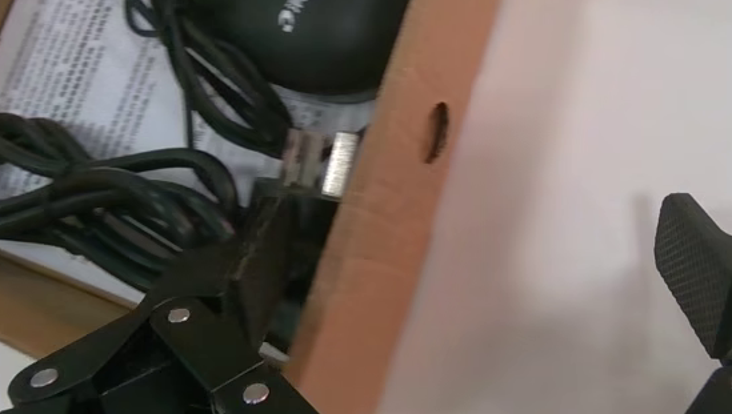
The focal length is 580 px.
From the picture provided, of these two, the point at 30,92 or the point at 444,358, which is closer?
the point at 444,358

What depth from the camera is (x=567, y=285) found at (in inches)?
6.94

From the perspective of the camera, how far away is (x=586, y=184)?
0.18 meters

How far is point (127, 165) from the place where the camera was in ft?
0.74

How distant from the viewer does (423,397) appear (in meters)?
0.19

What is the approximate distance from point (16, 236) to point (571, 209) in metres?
0.21

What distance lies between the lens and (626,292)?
0.553 feet

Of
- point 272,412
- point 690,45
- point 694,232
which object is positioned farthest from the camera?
point 690,45

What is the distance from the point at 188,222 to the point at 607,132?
0.14 metres

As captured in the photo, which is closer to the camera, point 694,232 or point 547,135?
point 694,232

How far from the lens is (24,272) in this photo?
0.26 meters

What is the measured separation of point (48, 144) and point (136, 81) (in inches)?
1.64

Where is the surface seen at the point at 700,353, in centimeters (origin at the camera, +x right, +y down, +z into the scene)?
(9.6, 4.3, 15.8)

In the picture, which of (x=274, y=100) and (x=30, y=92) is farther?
(x=30, y=92)

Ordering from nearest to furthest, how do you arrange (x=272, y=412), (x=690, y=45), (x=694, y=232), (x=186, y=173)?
(x=272, y=412), (x=694, y=232), (x=690, y=45), (x=186, y=173)

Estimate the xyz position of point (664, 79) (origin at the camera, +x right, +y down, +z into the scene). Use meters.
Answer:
(0.094, -0.040, 0.170)

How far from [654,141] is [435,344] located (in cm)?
9.6

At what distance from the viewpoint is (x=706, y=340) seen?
0.379 ft

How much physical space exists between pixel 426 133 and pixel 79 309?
0.501 feet

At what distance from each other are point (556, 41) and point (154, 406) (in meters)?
0.16

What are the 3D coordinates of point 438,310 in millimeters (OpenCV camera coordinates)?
(24, 34, 194)

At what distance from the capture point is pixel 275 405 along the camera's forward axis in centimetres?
8.2

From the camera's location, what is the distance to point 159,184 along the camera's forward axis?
0.689 feet
